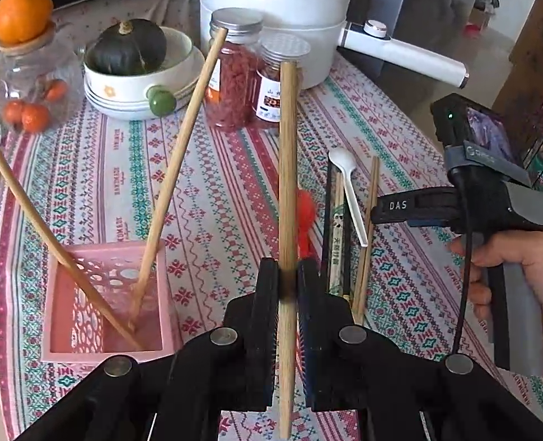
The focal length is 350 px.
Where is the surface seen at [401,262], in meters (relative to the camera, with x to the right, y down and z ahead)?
(0.133, 0.046, 0.336)

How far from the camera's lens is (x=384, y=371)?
0.064 meters

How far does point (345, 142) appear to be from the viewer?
44.6 cm

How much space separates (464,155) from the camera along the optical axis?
0.206 meters

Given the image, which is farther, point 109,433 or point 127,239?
point 127,239

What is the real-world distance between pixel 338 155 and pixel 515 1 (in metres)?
2.793

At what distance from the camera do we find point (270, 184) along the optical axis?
384mm

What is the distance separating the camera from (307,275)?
4.30 inches

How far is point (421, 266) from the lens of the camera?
13.23 inches

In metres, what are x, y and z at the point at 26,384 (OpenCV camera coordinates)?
(-0.205, 0.145, 0.210)

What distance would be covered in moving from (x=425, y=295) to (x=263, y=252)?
0.166 m

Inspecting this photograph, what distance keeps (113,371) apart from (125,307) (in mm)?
202

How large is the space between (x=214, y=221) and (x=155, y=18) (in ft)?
1.527

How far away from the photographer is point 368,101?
0.517m

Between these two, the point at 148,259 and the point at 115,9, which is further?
the point at 115,9

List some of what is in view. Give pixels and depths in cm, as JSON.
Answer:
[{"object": "wooden chopstick", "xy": [288, 160], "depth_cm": 13.9}, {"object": "orange", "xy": [23, 15], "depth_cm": 26.1}, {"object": "green squash", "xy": [130, 65], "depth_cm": 36.1}, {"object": "white pot", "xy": [277, 20], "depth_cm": 37.5}, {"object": "pink basket", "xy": [78, 322], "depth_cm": 19.9}]

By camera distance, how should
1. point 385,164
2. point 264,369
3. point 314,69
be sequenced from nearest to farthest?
point 264,369
point 385,164
point 314,69

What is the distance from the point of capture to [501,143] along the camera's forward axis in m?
0.218
